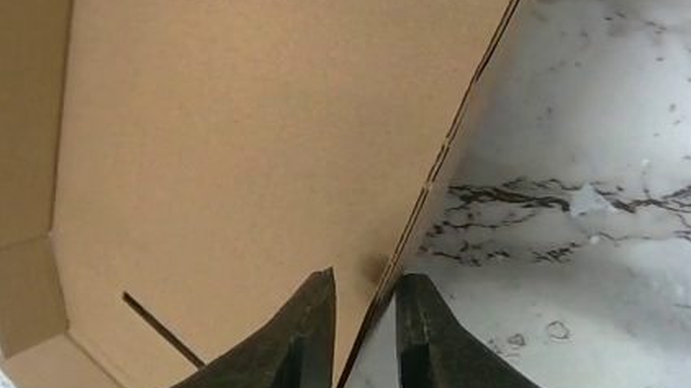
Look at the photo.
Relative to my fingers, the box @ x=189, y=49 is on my left.
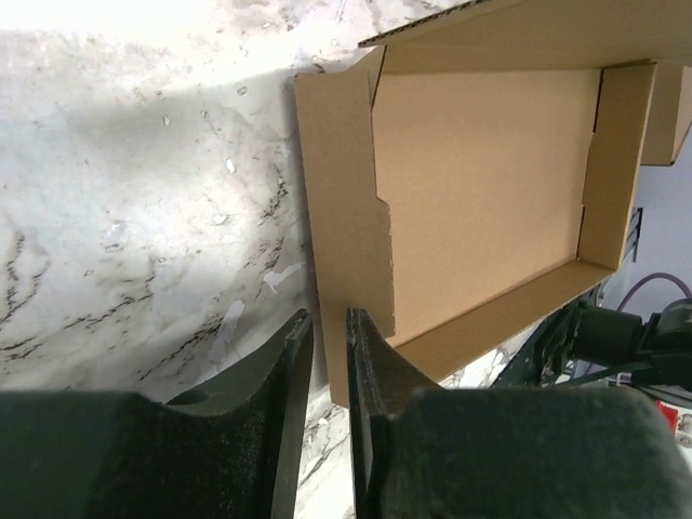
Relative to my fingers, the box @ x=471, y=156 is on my right.
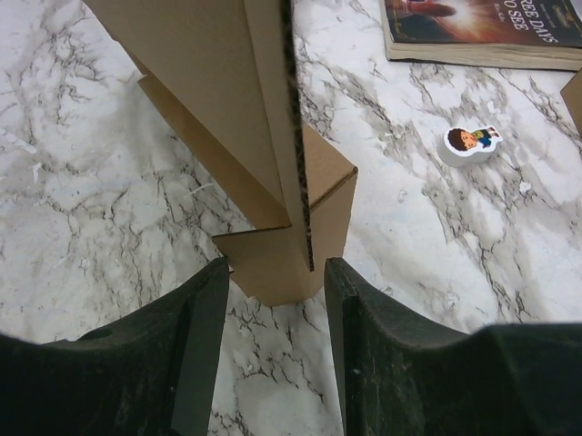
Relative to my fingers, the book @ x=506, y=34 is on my right.
